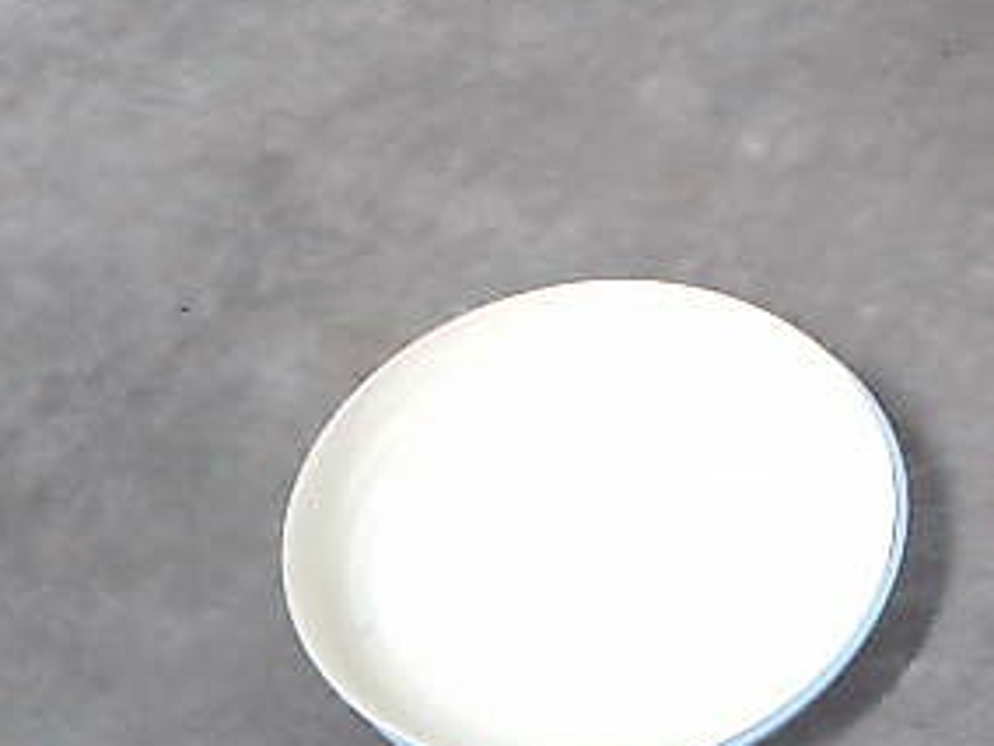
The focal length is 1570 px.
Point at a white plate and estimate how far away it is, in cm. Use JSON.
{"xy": [600, 527], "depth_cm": 53.5}
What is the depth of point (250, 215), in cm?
68.4
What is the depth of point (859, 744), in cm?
47.9
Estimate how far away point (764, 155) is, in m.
0.644
